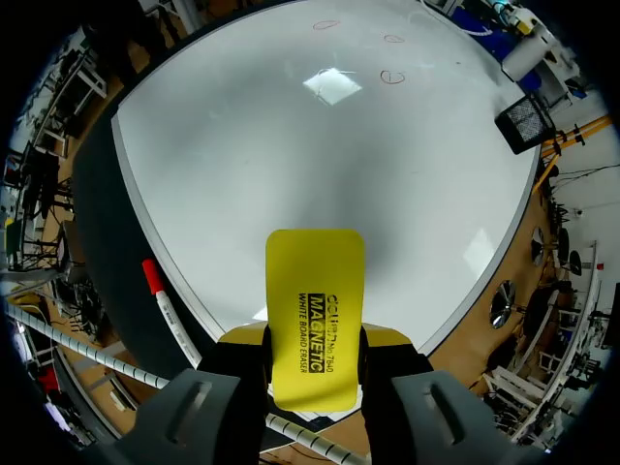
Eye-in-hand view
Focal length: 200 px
In this image, the depth of pixel (361, 285) is roughly 9.0 centimetres.
distance from the flat yellow rectangular eraser @ (315, 287) to pixel (194, 186) is roughly 16.4 centimetres
Relative to the camera, the flat yellow rectangular eraser @ (315, 287) sits at a depth of 8.9 centimetres.
The z-distance from the camera to pixel (319, 148) is 18.0 centimetres.
The range from the camera to pixel (474, 307) is 19.0 centimetres.
The estimated distance from pixel (361, 285) to pixel (319, 148) is 14.0 centimetres.
The scene depth at pixel (207, 126) is 17.8 centimetres.
